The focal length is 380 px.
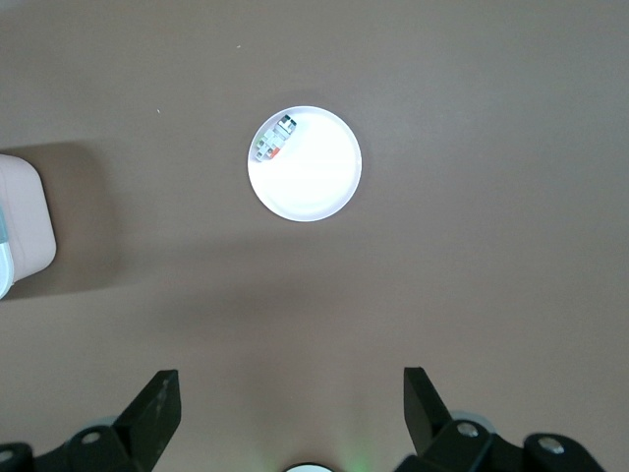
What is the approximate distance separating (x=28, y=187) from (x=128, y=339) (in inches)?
11.94

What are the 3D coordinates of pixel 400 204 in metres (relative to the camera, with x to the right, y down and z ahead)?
(0.141, -0.057, 0.641)

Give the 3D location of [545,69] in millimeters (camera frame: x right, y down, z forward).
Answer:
(366, -269, 603)

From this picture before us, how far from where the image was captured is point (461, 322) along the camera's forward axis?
673 mm

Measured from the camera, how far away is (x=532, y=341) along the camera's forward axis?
67.7 cm

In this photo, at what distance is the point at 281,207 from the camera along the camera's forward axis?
63.8 cm

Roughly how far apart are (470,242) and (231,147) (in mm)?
435

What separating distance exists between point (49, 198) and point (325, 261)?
48.8 centimetres

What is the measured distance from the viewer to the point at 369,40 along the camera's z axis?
1.969 feet

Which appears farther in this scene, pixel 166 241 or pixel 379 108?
pixel 166 241

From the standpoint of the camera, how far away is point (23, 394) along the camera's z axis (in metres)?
0.710

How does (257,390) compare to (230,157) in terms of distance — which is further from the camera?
(257,390)

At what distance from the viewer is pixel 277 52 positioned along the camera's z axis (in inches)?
23.84

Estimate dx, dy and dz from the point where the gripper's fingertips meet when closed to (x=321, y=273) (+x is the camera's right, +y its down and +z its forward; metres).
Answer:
(0.019, 0.003, 0.499)

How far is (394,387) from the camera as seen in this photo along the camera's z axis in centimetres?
69.6

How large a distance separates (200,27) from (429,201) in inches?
18.38

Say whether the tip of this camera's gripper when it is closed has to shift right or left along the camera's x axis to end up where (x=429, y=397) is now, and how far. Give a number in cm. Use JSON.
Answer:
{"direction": "right", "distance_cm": 4.7}

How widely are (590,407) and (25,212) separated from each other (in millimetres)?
1021

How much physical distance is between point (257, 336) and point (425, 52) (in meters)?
0.555

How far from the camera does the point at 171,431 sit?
14.0 centimetres

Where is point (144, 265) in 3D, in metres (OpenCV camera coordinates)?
(-0.302, 0.048, 0.666)

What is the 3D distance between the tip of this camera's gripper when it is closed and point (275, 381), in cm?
57.5

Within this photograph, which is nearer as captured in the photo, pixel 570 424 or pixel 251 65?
pixel 251 65

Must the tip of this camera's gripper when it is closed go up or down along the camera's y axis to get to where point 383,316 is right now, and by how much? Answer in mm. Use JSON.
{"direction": "down", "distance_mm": 79}

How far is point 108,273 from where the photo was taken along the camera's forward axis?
0.669 metres
